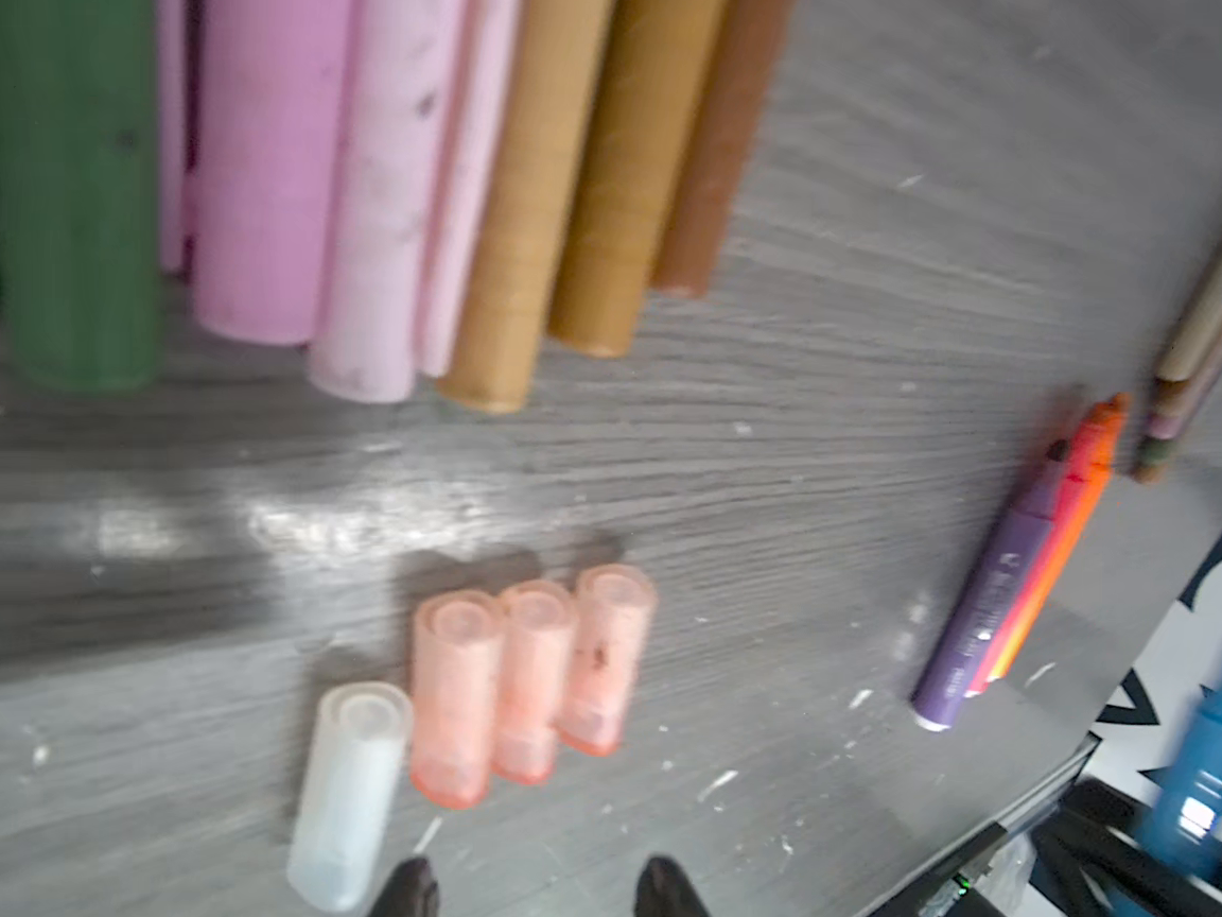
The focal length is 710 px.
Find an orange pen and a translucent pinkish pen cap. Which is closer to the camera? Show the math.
Orange pen: pixel (1089, 463), depth ~ 25.0 cm
Translucent pinkish pen cap: pixel (615, 591), depth ~ 13.8 cm
Depths: 13.8 < 25.0
Closer to the camera: translucent pinkish pen cap
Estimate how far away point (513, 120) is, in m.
0.081
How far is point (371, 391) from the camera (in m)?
0.085
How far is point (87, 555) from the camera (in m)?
0.088
